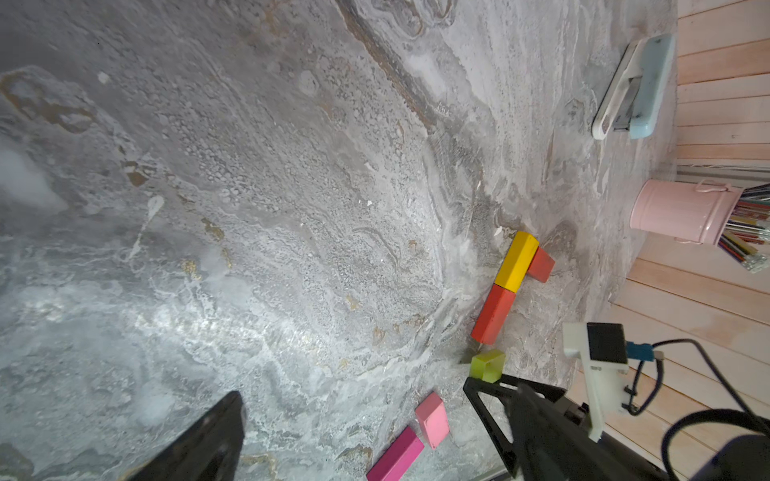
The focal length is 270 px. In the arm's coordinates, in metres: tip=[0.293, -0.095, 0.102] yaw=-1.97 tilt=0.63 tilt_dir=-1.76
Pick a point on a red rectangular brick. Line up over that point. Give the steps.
Red rectangular brick: at (493, 314)
Spot straight below the gripper: (293, 293)
Error right in the picture ≈ 0.199 m
Error up in the picture ≈ -0.081 m
Picture right, in the arm's axes = (cos(yaw), sin(yaw)) = (cos(-1.97), sin(-1.97)) = (-0.389, -0.921)
Picture up, in the arm's axes = (-sin(yaw), cos(yaw)) = (0.921, -0.389)
Move = error right × picture right + error up × picture up = 0.199 × (-0.389, -0.921) + (-0.081) × (0.921, -0.389) = (-0.152, -0.152) m
Goal = tip + move = (0.293, -0.095) + (-0.152, -0.152) = (0.141, -0.247) m
Distance to move = √((-0.152)² + (-0.152)²) = 0.215 m
Lined up to begin with (within 0.02 m)? 0.215 ≥ 0.02, so no
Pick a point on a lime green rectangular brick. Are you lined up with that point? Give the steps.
Lime green rectangular brick: at (487, 365)
Spot straight below the gripper: (293, 293)
Error right in the picture ≈ 0.188 m
Error up in the picture ≈ -0.132 m
Picture right, in the arm's axes = (cos(yaw), sin(yaw)) = (cos(-1.97), sin(-1.97)) = (-0.389, -0.921)
Picture up, in the arm's axes = (-sin(yaw), cos(yaw)) = (0.921, -0.389)
Move = error right × picture right + error up × picture up = 0.188 × (-0.389, -0.921) + (-0.132) × (0.921, -0.389) = (-0.195, -0.122) m
Goal = tip + move = (0.293, -0.095) + (-0.195, -0.122) = (0.098, -0.217) m
Distance to move = √((-0.195)² + (-0.122)²) = 0.230 m
Lined up (within 0.02 m)? 0.230 ≥ 0.02, so no
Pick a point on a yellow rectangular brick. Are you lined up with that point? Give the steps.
Yellow rectangular brick: at (517, 266)
Spot straight below the gripper: (293, 293)
Error right in the picture ≈ 0.228 m
Error up in the picture ≈ -0.035 m, ignoring height (the point only appears above the landing spot because of the viewpoint)
Picture right, in the arm's axes = (cos(yaw), sin(yaw)) = (cos(-1.97), sin(-1.97)) = (-0.389, -0.921)
Picture up, in the arm's axes = (-sin(yaw), cos(yaw)) = (0.921, -0.389)
Move = error right × picture right + error up × picture up = 0.228 × (-0.389, -0.921) + (-0.035) × (0.921, -0.389) = (-0.121, -0.196) m
Goal = tip + move = (0.293, -0.095) + (-0.121, -0.196) = (0.172, -0.291) m
Distance to move = √((-0.121)² + (-0.196)²) = 0.230 m
Lined up (within 0.02 m)? 0.230 ≥ 0.02, so no
